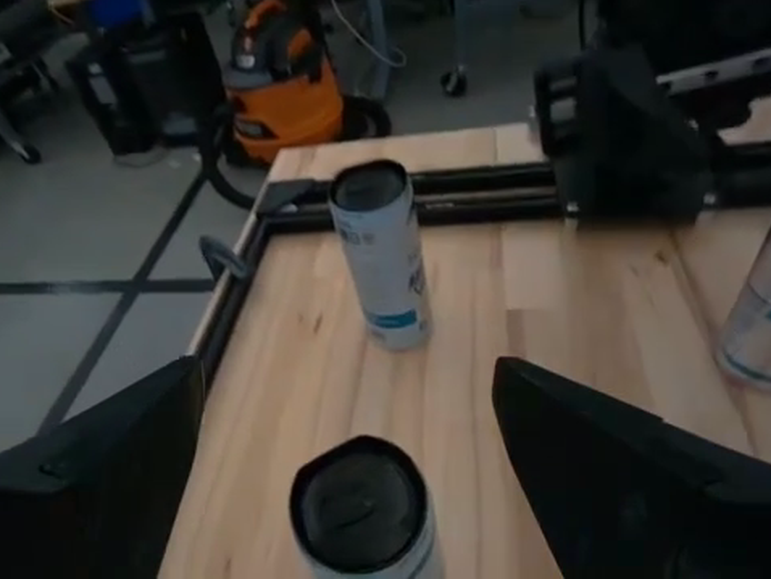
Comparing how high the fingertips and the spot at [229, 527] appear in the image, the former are higher.
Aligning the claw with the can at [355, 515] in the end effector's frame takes 0.6 centimeters right and 9.1 centimeters down.
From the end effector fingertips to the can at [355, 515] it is 10.9 centimeters.
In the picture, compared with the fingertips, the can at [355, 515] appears lower.
